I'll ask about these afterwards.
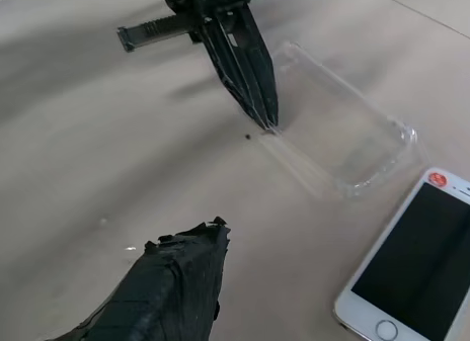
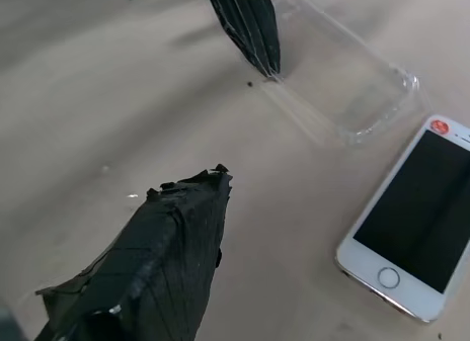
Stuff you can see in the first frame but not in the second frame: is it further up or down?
up
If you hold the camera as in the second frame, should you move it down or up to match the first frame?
up
